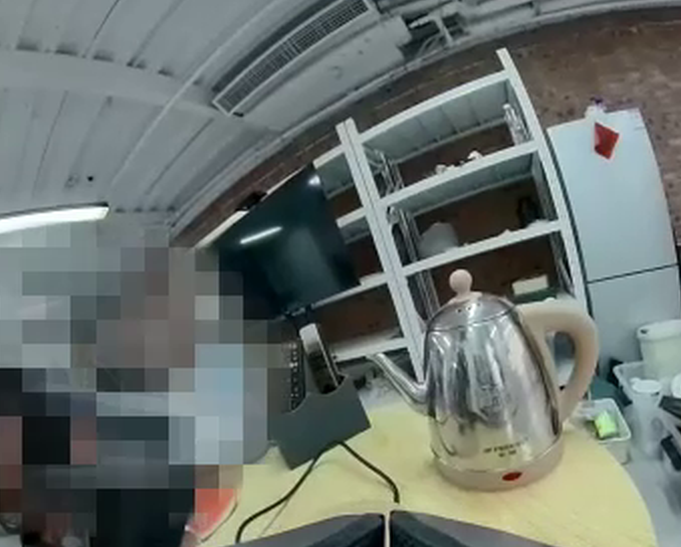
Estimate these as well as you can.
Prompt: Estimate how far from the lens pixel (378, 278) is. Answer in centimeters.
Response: 187.0 centimeters

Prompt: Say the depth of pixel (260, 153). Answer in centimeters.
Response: 300.6 centimeters

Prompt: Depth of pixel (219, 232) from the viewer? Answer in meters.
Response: 2.383 meters

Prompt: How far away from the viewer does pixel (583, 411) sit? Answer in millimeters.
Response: 1067 millimeters

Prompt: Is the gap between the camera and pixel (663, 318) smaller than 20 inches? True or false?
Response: false

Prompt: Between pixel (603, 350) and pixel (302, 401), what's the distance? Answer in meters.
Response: 1.683 meters

